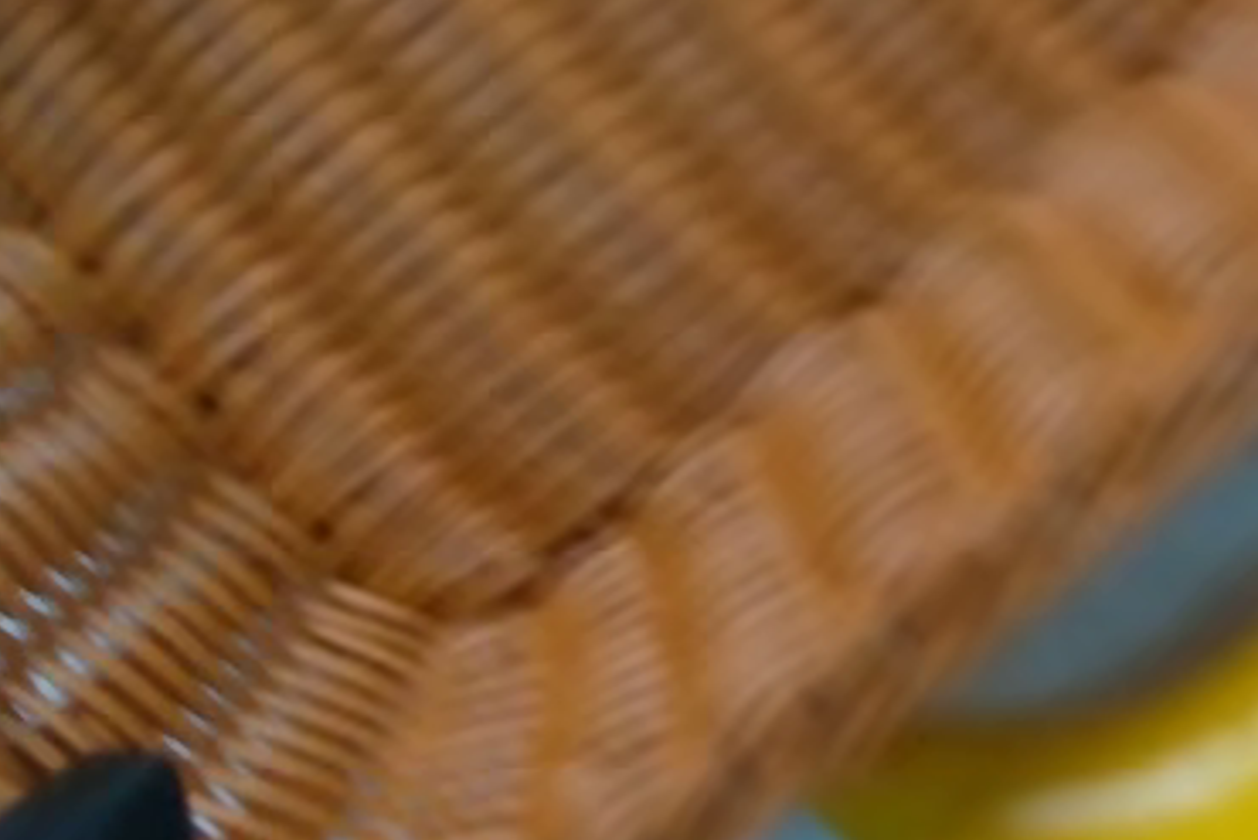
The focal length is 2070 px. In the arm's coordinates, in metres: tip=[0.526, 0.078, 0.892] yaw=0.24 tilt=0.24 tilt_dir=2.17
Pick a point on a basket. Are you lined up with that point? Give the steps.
Basket: pixel (960, 348)
Spot straight below the gripper: (1002, 456)
Gap right in the image ≈ -0.006 m
Gap up in the image ≈ 0.001 m
Image right, in the arm's axes = (cos(yaw), sin(yaw)) = (cos(0.24), sin(0.24)) = (0.971, 0.238)
Image up, in the arm's axes = (-sin(yaw), cos(yaw)) = (-0.238, 0.971)
Move = gap right × image right + gap up × image up = -0.006 × (0.971, 0.238) + 0.001 × (-0.238, 0.971) = (-0.006, 0.000) m
New position = tip + move = (0.526, 0.078) + (-0.006, 0.000) = (0.520, 0.078) m
Length of the move = √((-0.006)² + 0.000²) = 0.006 m
Lined up (within 0.02 m)? 0.006 < 0.02, so yes
